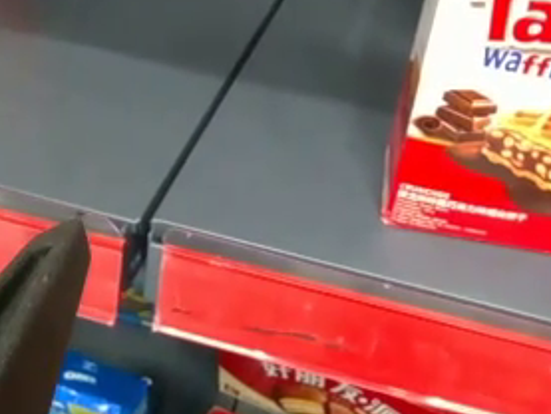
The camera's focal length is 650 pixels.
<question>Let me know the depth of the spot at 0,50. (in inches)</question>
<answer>Approximately 15 in</answer>
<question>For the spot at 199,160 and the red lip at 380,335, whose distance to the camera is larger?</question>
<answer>The spot at 199,160</answer>
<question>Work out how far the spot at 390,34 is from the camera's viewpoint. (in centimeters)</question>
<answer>Approximately 43 cm</answer>
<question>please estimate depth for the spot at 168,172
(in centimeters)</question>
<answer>Approximately 32 cm</answer>
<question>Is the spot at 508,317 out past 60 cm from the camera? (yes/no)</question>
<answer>No</answer>
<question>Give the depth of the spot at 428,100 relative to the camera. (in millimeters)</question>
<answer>Approximately 255 mm</answer>
